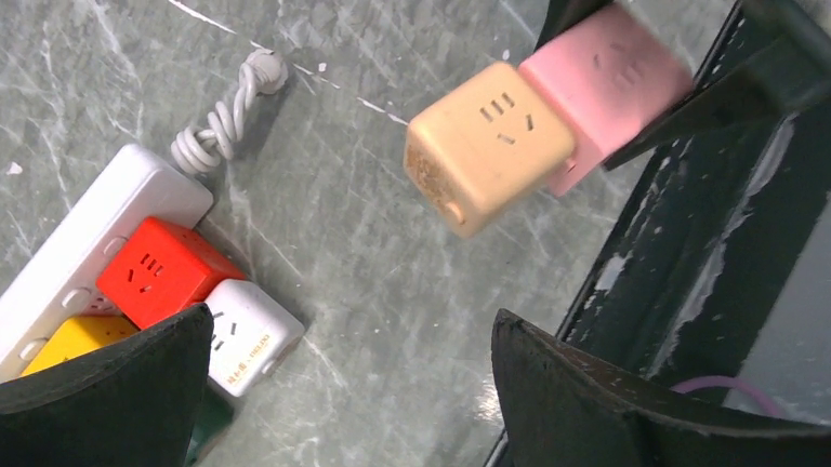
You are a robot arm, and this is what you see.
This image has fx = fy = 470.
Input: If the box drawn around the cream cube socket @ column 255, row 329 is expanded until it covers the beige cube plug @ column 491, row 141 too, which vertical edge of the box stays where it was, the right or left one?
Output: left
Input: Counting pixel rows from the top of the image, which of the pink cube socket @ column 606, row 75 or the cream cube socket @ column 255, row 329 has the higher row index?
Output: the cream cube socket
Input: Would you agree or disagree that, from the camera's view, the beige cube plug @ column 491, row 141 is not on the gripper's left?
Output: agree
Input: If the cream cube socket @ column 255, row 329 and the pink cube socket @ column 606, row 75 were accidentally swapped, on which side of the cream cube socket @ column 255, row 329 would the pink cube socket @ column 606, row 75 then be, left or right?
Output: left
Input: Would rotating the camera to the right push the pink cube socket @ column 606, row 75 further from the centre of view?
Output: no
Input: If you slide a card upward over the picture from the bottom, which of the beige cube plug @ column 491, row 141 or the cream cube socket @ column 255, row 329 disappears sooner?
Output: the cream cube socket
